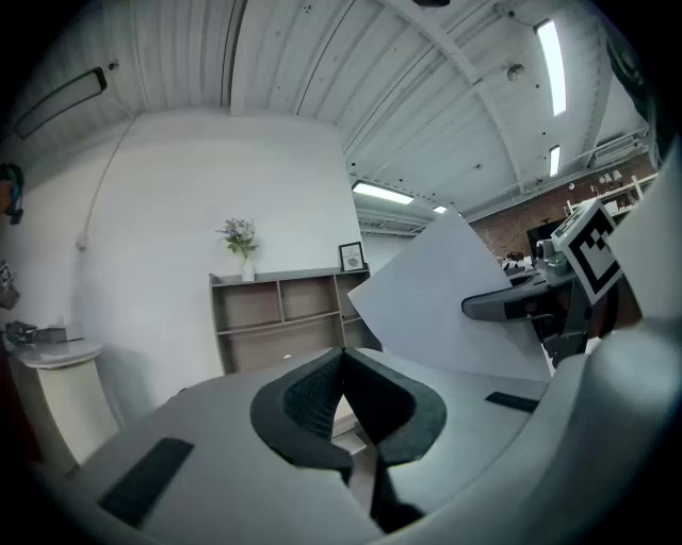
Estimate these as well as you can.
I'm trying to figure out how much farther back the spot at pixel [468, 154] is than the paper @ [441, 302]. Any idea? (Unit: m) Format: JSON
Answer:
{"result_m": 1.862}
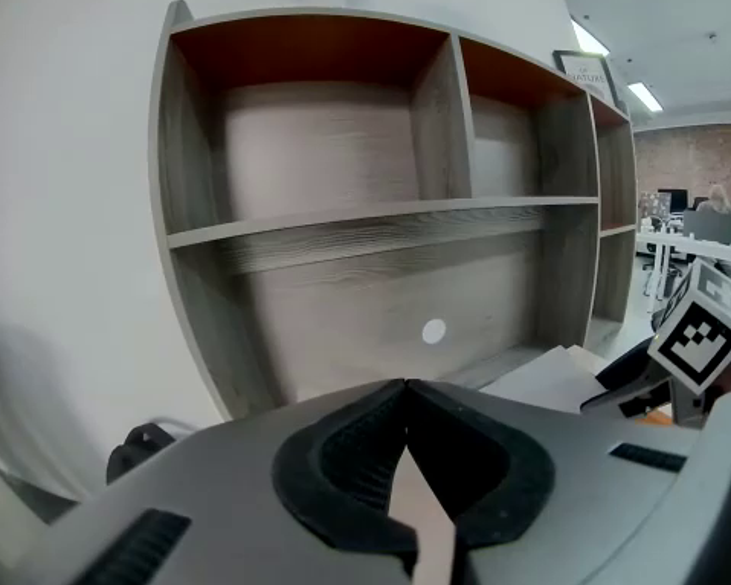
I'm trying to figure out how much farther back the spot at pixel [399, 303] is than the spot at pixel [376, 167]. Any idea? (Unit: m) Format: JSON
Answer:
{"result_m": 0.067}
